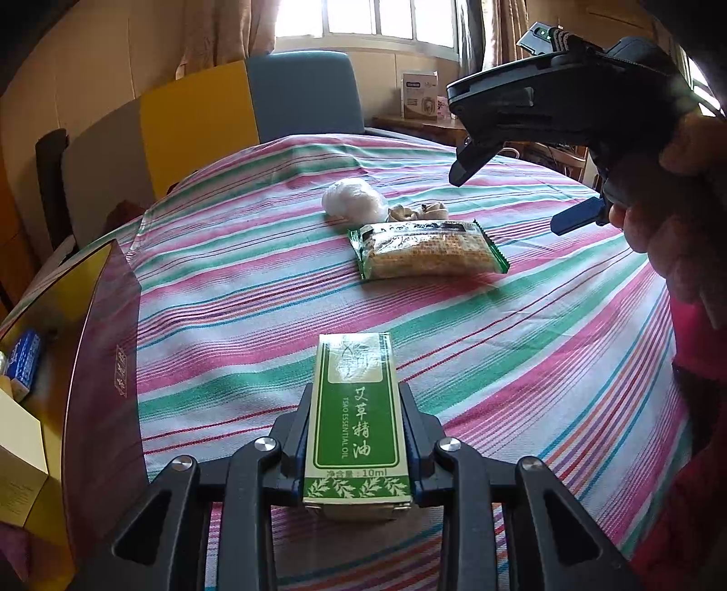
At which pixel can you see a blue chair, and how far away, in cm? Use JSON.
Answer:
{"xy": [304, 91], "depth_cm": 67.6}

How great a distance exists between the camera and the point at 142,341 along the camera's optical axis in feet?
0.49

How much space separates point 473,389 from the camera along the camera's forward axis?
0.403ft

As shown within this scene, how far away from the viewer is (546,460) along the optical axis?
90 millimetres

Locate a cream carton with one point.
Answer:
(17, 463)

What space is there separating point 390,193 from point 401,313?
0.20 meters

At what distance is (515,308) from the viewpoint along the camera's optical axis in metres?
0.16

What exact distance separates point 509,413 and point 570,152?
185.8 cm

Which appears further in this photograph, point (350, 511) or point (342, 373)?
point (342, 373)

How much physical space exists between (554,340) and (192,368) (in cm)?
21.2

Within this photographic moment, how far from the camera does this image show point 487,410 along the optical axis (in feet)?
0.37

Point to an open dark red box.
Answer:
(105, 341)

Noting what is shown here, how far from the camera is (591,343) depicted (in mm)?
134

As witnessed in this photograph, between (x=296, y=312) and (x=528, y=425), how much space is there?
0.465 feet

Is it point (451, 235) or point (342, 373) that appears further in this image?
point (451, 235)

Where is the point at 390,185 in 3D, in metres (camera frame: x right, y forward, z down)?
(0.042, 0.330, -0.169)

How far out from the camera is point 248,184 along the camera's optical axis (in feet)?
1.12

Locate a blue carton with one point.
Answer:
[25, 358]

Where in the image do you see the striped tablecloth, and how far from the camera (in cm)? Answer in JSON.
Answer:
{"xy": [522, 328], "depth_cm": 14.9}

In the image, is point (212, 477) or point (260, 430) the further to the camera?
point (260, 430)

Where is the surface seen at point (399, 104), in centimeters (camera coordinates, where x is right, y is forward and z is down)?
(19.8, 105.6, -102.5)

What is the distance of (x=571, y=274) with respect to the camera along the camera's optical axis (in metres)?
0.19
